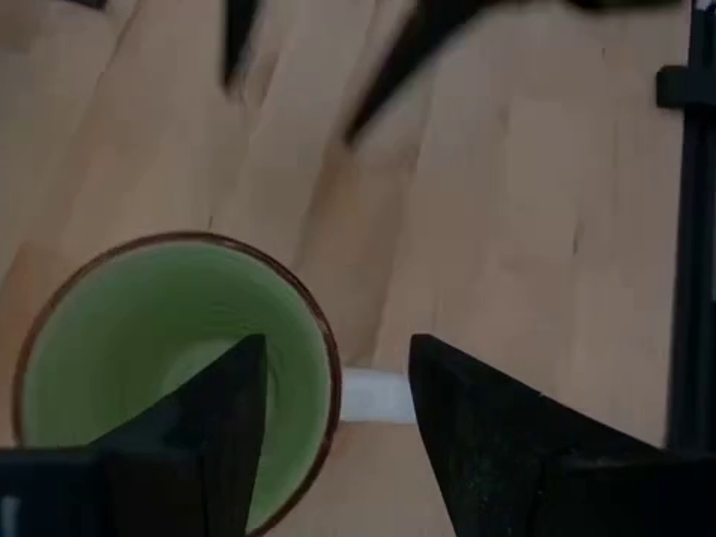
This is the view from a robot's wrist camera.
Operator: To pass between the white handle and the green mug without going around either, which side of the white handle should the fingers skim past, left or right?
Robot: Left.
Operator: Along the camera's left-right direction, which way would the green mug have to move to get farther from the white handle: left or right?
Robot: Left.
Operator: Flicking between left and right images of a stereo camera here, which would appear to jump less: the green mug or the white handle?
Robot: The white handle.
